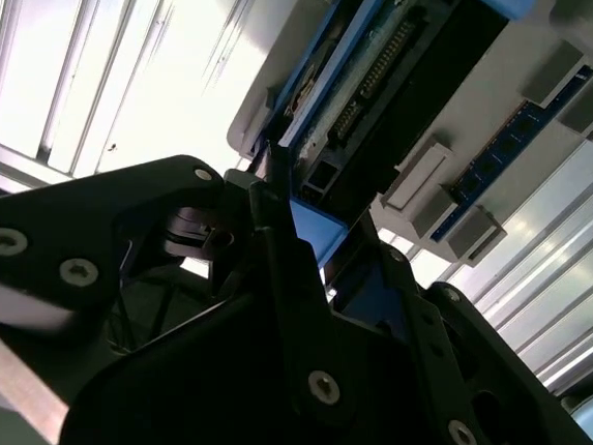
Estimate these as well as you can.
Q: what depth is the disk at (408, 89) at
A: 11 cm
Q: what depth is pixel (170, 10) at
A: 24 cm
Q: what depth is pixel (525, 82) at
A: 26 cm
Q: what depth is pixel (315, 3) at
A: 23 cm
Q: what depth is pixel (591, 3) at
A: 11 cm
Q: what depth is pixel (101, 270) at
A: 7 cm
